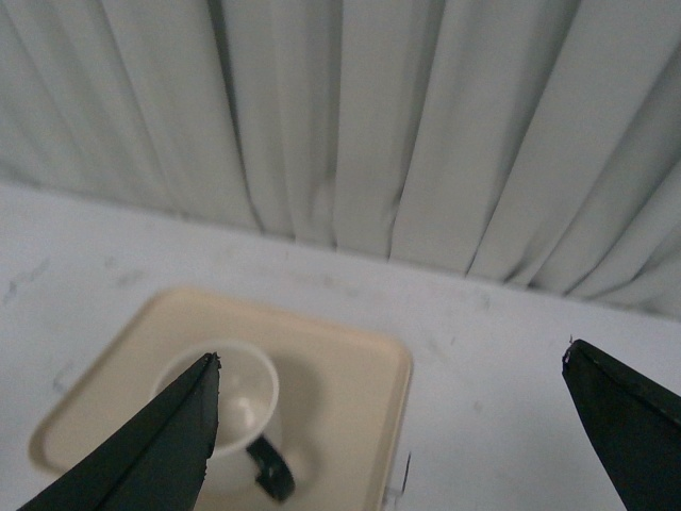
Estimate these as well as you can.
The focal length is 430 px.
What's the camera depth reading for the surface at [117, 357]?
17.4 inches.
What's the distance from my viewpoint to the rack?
I don't see any rack in this image.
